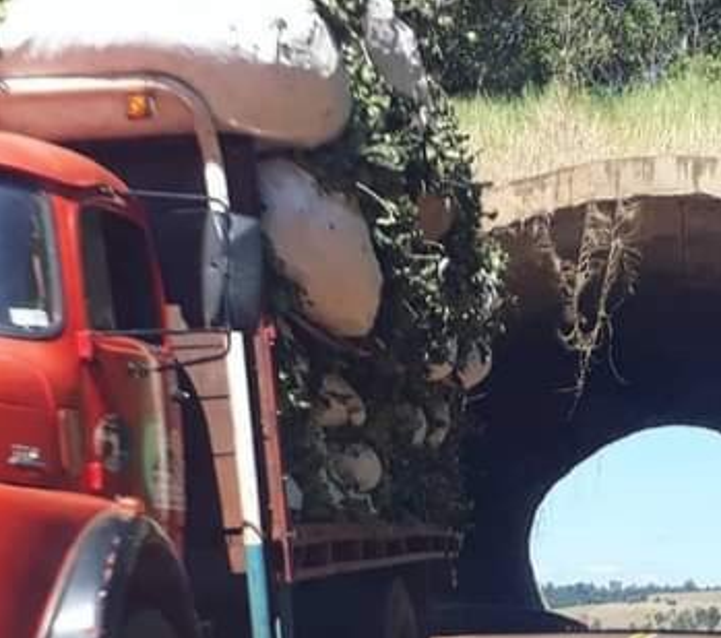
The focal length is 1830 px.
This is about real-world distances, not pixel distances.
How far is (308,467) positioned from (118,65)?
2.41m

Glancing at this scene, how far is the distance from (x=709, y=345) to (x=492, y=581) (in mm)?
9677

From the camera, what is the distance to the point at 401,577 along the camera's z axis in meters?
11.3

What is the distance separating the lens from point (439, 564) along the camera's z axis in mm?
12546

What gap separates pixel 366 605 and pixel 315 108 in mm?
3357

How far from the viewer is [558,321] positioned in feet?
92.4

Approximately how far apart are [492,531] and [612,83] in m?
11.6

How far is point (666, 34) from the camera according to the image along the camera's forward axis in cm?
3411

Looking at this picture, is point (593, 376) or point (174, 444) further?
point (593, 376)

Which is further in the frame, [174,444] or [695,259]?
[695,259]

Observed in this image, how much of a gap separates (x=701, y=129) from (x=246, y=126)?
1701 cm

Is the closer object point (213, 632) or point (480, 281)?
point (213, 632)

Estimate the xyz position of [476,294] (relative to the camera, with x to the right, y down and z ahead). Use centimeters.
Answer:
(71, -15, 1131)

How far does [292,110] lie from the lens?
8.12 m

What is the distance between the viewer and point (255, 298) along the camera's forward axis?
23.3ft

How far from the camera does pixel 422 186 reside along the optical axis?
32.5ft

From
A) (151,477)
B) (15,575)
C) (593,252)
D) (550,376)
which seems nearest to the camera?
(15,575)

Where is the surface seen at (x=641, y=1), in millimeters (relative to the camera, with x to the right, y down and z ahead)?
(5439, -6174, 35155)

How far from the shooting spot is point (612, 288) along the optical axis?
26552 mm

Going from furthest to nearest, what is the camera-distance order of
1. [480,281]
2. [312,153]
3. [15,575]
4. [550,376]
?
[550,376] → [480,281] → [312,153] → [15,575]

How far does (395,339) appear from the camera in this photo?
9.94 m

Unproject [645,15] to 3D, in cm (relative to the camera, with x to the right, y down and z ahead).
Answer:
(546, -583, 3475)

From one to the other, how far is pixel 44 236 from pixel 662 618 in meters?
52.5
